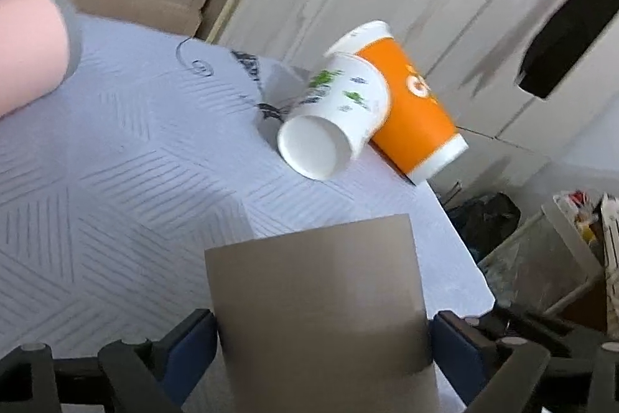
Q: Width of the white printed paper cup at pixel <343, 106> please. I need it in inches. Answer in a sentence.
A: The white printed paper cup at pixel <343, 106> is roughly 2.1 inches across.
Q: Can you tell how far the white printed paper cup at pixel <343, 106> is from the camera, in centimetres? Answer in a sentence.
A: In camera coordinates, the white printed paper cup at pixel <343, 106> has a depth of 29.8 centimetres.
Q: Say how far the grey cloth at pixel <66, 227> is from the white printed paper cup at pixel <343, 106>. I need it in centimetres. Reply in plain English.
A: Straight-line distance, the grey cloth at pixel <66, 227> to the white printed paper cup at pixel <343, 106>: 18.6 centimetres.
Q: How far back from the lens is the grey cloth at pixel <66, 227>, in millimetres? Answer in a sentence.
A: Along the camera's viewing axis, the grey cloth at pixel <66, 227> is 191 millimetres out.
